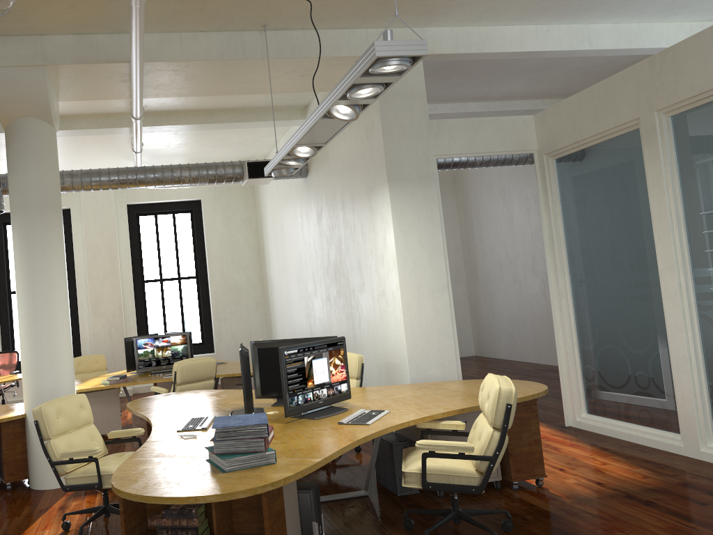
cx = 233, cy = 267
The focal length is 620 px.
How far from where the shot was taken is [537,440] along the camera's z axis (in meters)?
4.80

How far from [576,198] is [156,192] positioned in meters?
8.51

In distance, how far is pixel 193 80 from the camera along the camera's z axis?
6.83m

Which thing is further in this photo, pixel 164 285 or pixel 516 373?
pixel 164 285

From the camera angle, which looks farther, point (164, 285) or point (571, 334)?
point (164, 285)

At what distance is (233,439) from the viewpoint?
339 cm

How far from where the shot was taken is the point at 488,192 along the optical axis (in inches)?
506

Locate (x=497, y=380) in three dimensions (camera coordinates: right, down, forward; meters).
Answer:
(1.65, 0.70, 3.85)

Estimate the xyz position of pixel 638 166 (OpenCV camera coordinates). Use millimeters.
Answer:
(3668, -917, 5592)

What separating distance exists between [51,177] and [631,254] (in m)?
5.67

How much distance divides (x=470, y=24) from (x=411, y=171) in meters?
1.78

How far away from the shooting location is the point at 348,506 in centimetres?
477

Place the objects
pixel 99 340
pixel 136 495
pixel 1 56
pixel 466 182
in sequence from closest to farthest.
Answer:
pixel 136 495 < pixel 1 56 < pixel 99 340 < pixel 466 182

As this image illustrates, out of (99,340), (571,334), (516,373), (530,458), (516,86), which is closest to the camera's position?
(530,458)

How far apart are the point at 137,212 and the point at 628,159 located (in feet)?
30.9

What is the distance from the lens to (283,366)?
447 cm

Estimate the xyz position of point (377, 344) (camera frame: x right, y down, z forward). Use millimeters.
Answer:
(1675, 891, 7155)

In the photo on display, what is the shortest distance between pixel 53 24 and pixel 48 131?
1061 mm

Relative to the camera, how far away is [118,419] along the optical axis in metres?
8.37

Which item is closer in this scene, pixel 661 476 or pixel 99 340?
pixel 661 476

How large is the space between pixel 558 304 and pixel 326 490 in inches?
135

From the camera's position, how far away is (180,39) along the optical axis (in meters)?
6.29

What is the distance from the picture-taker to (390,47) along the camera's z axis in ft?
10.9
